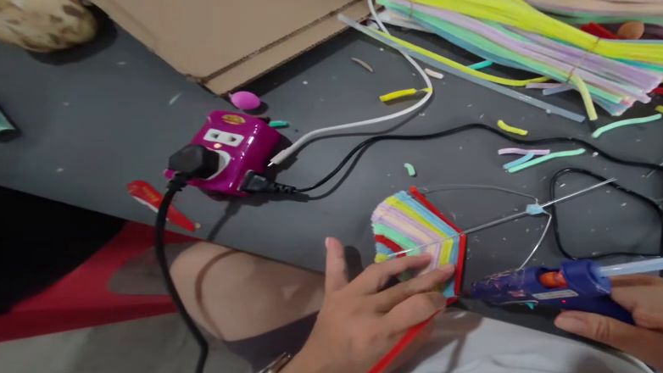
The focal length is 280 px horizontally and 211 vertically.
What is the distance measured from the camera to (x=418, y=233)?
24.6cm

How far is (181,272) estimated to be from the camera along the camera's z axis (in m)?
0.343

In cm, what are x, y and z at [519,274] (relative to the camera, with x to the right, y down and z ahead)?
(11.4, 7.4, 14.3)

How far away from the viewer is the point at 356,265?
26.8cm

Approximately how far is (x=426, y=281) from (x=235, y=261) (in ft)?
0.671

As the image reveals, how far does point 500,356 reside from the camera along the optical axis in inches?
6.48

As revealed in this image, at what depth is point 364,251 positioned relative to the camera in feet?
0.871

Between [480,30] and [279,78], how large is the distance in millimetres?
226

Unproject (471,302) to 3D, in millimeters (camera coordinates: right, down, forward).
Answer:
(114, 136, 207)

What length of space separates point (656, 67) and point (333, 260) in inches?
14.18

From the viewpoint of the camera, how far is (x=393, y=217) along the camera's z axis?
25.8 centimetres

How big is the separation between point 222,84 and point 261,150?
107mm

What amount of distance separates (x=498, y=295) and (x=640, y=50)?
0.301 metres

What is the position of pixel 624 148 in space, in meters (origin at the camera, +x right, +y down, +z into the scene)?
(0.280, -0.059, 0.200)

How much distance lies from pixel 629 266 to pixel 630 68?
0.803 feet

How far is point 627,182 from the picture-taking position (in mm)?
186

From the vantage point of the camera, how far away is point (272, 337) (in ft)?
1.106

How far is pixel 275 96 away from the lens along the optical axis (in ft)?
1.212
